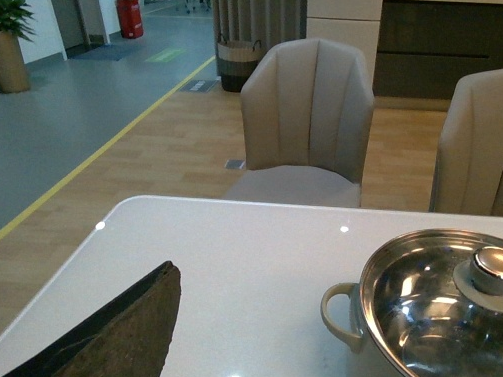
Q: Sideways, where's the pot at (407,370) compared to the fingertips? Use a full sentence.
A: To line the gripper up with the pot at (407,370), it needs to move 7.4 cm to the right.
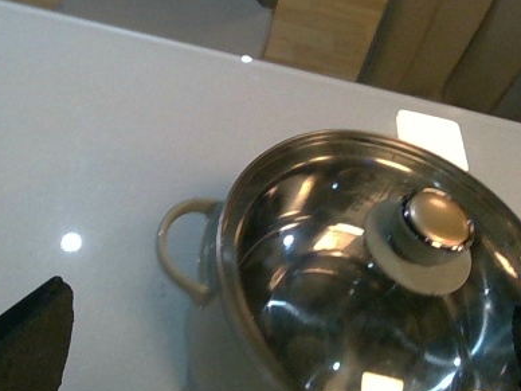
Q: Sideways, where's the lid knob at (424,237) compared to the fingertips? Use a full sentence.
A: To line the gripper up with the lid knob at (424,237), it needs to move 9.5 cm to the right.
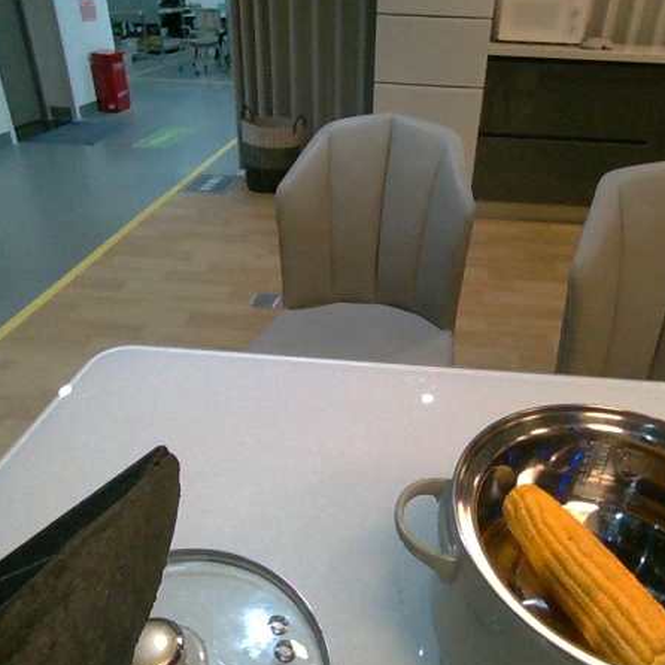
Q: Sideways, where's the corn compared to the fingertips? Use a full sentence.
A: To line the gripper up with the corn, it needs to move 13.5 cm to the right.
